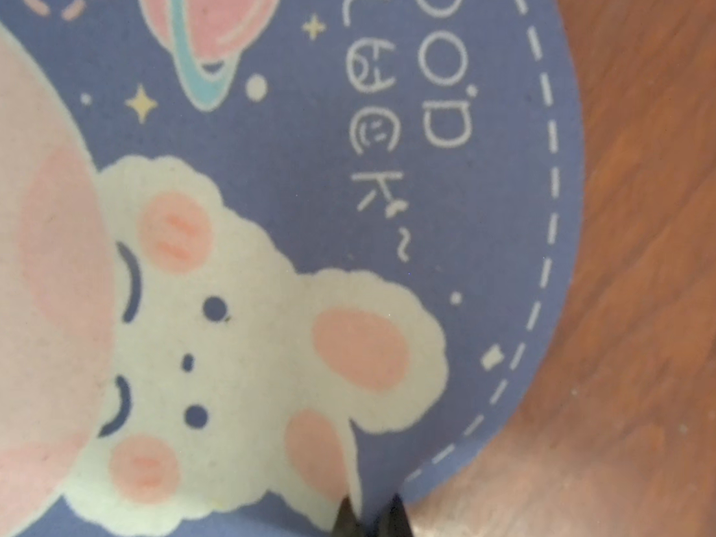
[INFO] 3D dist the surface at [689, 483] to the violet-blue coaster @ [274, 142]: 0.112m
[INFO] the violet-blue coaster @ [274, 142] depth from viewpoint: 0.086m
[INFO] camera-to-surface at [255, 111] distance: 0.085m
